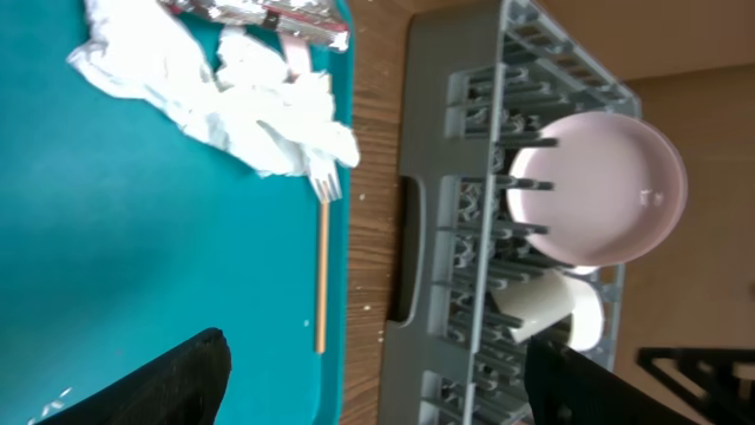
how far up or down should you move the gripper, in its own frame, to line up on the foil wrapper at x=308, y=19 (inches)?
The up/down offset of the foil wrapper at x=308, y=19 from the tool axis, in the end effector's frame, is 3.0 inches up.

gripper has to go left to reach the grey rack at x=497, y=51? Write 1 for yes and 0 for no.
0

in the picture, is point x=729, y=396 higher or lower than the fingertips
In the picture, point x=729, y=396 appears lower than the fingertips.

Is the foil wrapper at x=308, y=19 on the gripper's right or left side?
The foil wrapper at x=308, y=19 lies to the gripper's left.

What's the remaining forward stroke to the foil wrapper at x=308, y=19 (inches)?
In the gripper's forward direction, the gap from the tips to the foil wrapper at x=308, y=19 measures 8.7 inches.

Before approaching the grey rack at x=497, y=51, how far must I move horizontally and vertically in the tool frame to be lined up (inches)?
The in-plane displacement from the gripper axis to the grey rack at x=497, y=51 amounts to 4.0 inches right and 2.1 inches up.

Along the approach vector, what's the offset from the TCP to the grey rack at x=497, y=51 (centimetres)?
Along the gripper's pointing direction, the grey rack at x=497, y=51 lies ahead of the fingertips by 28.2 centimetres.

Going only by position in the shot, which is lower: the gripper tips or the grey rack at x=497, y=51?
The gripper tips are lower in the shot.

